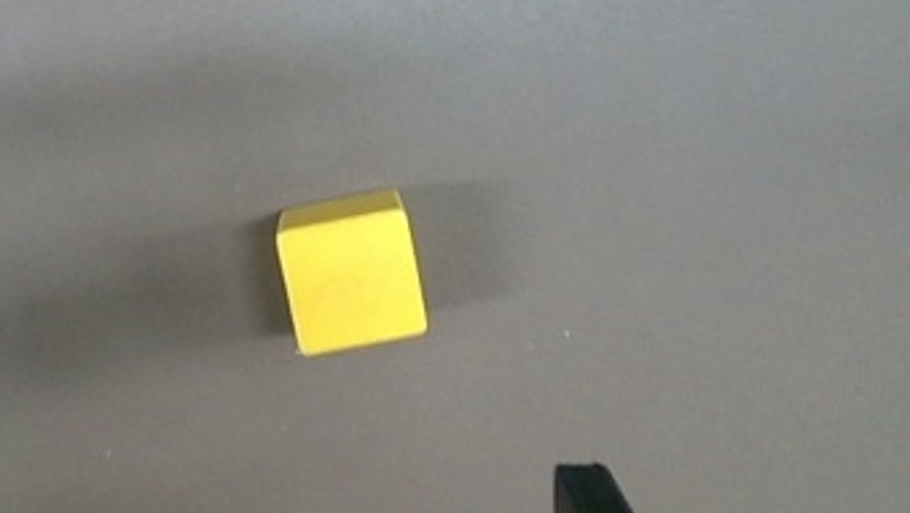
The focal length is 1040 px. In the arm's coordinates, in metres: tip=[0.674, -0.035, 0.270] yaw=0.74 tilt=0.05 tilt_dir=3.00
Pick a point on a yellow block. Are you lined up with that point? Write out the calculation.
Yellow block: at (350, 267)
Spot straight below the gripper: (305, 210)
Gap right in the image ≈ 0.017 m
Gap up in the image ≈ -0.020 m
Image right, in the arm's axes = (cos(yaw), sin(yaw)) = (cos(0.74), sin(0.74)) = (0.738, 0.674)
Image up, in the arm's axes = (-sin(yaw), cos(yaw)) = (-0.674, 0.738)
Move = gap right * image right + gap up * image up = 0.017 * (0.738, 0.674) + (-0.020) * (-0.674, 0.738) = (0.026, -0.003) m
New position = tip + move = (0.674, -0.035) + (0.026, -0.003) = (0.700, -0.038) m
Distance to move = sqrt(0.026^2 + (-0.003)^2) = 0.026 m
Lined up (within 0.02 m)? 0.026 >= 0.02, so no
